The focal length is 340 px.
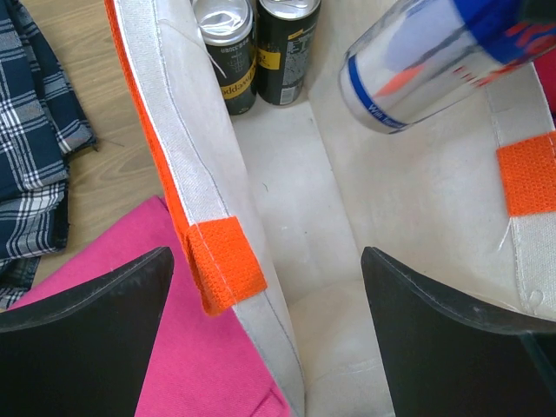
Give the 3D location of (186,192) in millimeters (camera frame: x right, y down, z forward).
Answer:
(-42, -9, 151)

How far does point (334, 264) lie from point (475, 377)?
1.075 feet

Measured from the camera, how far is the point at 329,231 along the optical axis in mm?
397

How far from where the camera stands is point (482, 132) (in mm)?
191

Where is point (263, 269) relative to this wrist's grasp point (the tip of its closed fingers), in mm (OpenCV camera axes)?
(-2, 9, 19)

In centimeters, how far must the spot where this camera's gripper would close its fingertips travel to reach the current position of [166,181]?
5.6

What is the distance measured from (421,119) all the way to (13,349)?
17.2 centimetres

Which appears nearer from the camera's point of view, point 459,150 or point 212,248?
point 212,248

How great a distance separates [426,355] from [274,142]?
0.35 metres

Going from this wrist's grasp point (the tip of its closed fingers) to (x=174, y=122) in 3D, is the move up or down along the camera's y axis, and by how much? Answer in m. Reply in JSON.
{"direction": "up", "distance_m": 0.063}

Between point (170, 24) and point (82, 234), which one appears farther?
point (82, 234)

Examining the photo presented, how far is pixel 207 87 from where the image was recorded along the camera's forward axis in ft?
0.73

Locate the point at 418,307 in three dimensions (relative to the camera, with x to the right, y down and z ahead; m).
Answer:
(0.037, 0.025, 0.091)

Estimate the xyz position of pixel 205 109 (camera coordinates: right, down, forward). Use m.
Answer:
(-0.048, -0.066, 0.216)

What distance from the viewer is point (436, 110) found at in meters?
0.16

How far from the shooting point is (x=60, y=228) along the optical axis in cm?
35.9

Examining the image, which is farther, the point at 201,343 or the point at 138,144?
the point at 138,144

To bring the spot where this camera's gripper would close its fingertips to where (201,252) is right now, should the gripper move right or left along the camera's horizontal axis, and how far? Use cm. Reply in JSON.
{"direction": "left", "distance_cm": 2.6}

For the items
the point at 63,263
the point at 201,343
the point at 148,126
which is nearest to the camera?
the point at 148,126

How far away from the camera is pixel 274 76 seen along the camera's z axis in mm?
359

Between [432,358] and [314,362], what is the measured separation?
0.09 m

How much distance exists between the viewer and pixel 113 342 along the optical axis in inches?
3.85

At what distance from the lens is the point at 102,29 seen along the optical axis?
1.400 ft

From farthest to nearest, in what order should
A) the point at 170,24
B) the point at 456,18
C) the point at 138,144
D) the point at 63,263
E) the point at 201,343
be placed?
the point at 138,144 > the point at 63,263 > the point at 201,343 > the point at 170,24 > the point at 456,18

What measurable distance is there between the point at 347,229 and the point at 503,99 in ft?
0.79

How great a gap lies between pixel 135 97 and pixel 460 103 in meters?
0.18

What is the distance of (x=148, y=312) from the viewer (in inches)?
4.83
